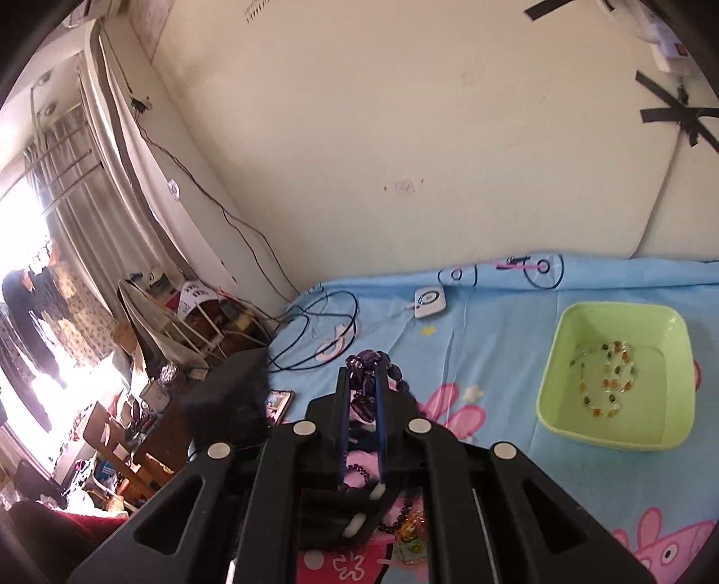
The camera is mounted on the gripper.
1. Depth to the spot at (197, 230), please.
around 70.7 centimeters
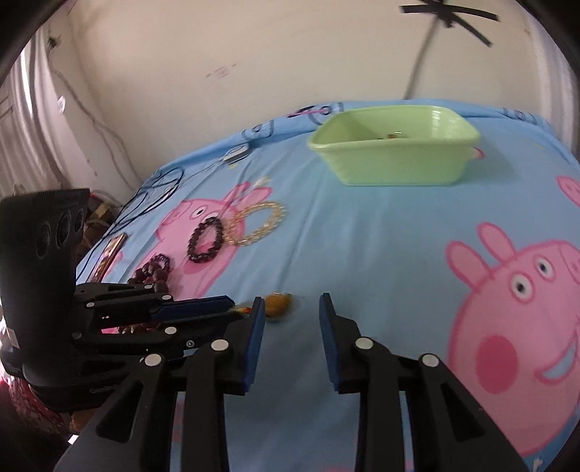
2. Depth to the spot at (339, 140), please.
around 26.8 centimeters
